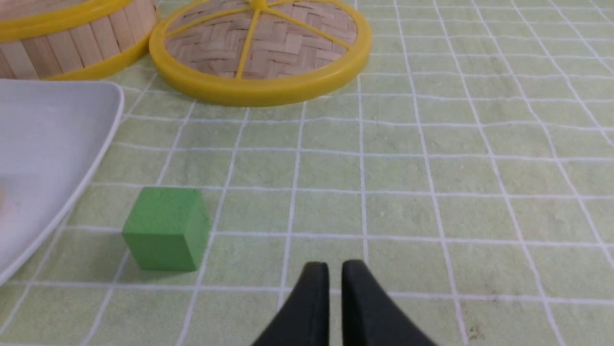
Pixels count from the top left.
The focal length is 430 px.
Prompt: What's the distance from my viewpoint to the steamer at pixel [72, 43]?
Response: 39.4 cm

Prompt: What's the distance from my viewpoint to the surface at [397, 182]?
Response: 30.9 cm

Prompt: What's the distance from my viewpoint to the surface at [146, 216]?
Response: 24.7 cm

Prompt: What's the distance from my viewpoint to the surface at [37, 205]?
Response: 29.9 cm

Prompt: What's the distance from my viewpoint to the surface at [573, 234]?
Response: 26.7 cm

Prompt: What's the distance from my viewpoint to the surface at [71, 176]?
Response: 31.8 cm

